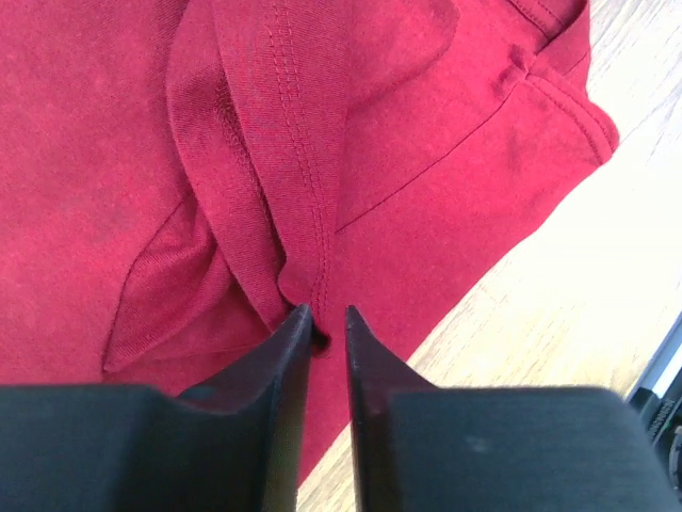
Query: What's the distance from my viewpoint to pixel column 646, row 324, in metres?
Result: ~0.276m
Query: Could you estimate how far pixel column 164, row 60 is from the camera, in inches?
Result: ~6.0in
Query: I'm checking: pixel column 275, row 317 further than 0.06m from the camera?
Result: yes
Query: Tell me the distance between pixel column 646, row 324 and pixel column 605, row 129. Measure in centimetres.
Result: ~14.1cm
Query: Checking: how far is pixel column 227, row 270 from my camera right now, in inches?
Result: ~5.8in
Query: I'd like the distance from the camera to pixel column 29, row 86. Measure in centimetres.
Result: ~13.7cm
